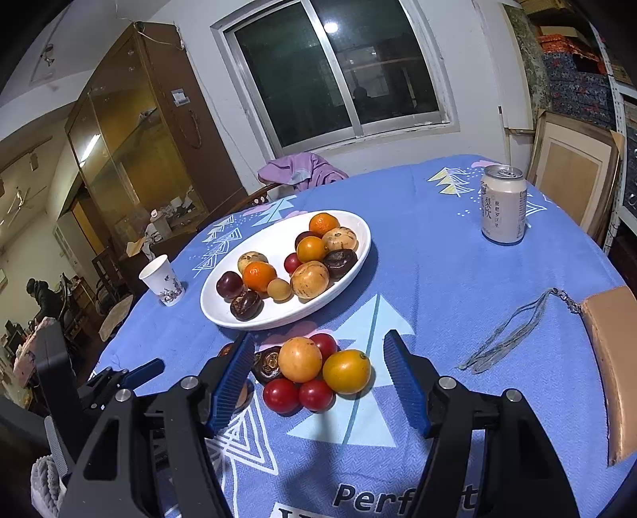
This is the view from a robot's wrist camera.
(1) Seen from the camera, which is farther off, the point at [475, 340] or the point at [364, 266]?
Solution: point at [364, 266]
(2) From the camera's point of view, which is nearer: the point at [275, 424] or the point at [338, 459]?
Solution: point at [338, 459]
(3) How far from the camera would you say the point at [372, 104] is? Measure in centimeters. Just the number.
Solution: 116.2
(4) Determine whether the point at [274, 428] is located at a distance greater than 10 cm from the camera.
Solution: yes
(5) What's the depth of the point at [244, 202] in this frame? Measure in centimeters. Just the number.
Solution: 119.1
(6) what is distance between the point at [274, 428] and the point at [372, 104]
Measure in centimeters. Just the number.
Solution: 152.2
